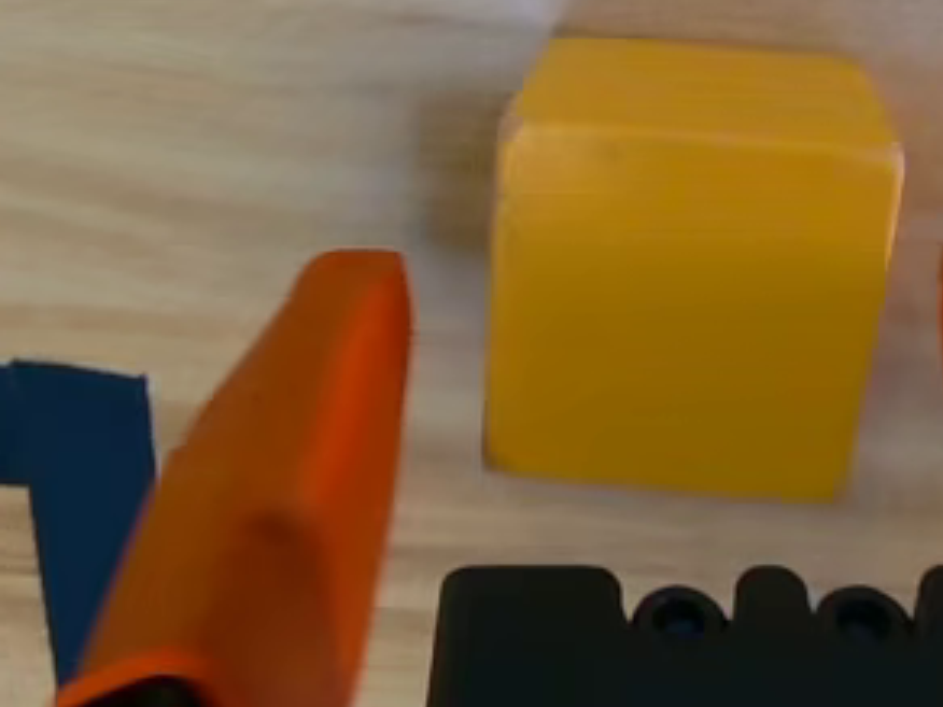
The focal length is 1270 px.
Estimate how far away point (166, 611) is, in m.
0.092
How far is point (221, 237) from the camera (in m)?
0.170
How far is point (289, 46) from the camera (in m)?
0.160
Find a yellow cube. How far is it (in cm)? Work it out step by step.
Pixel: (695, 217)
Endpoints: (492, 249), (882, 285)
Size in pixels = sqrt((882 - 492)^2 + (285 - 249)^2) = 392 px
Physical size: about 3.7 cm
Depth = focal length * physical size / size in pixels = 1270 * 3.7 / 392 = 12.0 cm
